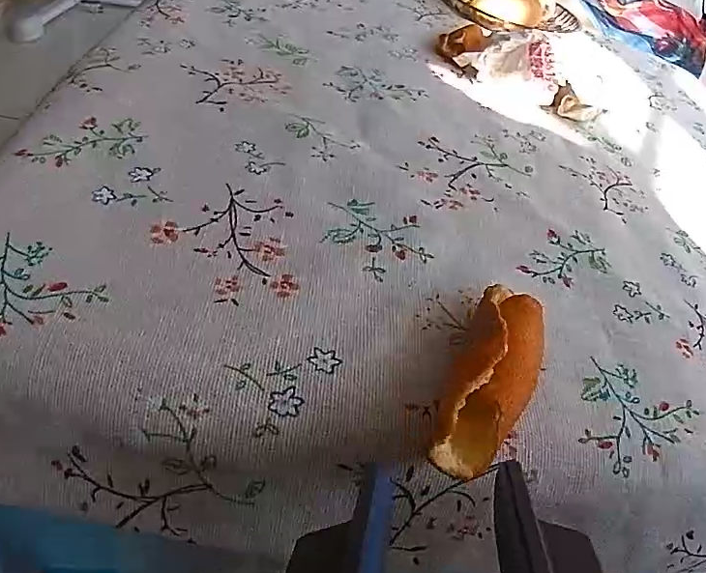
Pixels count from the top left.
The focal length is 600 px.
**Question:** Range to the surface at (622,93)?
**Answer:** approximately 42.3 centimeters

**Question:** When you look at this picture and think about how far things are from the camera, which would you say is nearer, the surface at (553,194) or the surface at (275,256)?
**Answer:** the surface at (275,256)

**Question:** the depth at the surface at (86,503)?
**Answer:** approximately 15.0 centimeters

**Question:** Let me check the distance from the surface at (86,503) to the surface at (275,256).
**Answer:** approximately 9.8 centimeters

